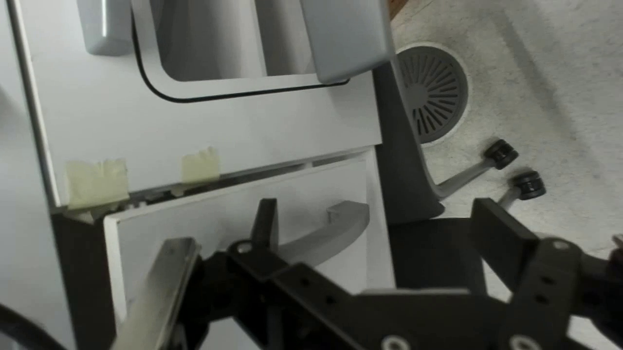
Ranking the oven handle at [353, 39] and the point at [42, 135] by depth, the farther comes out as the oven handle at [353, 39].
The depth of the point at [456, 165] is 802mm.
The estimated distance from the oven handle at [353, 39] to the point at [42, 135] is 164mm.
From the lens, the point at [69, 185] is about 145mm away.
